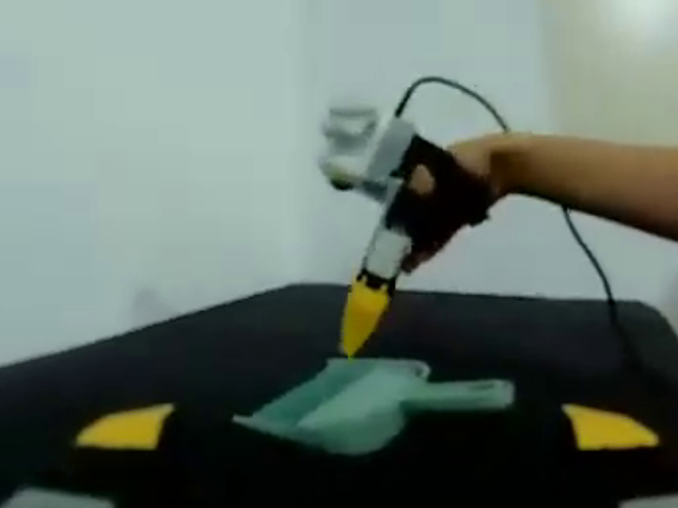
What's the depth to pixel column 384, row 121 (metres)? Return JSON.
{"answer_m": 0.312}
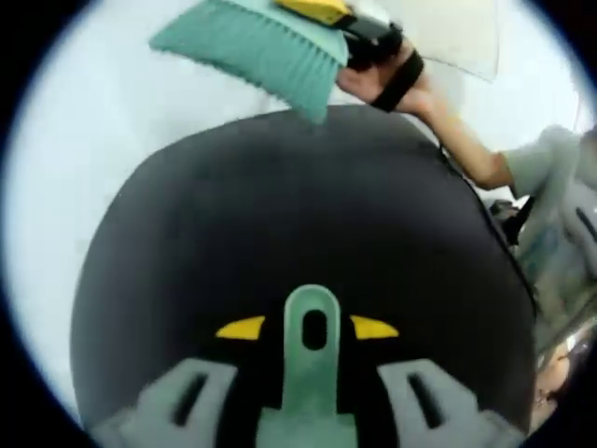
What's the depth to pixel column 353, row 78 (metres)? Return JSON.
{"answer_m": 0.153}
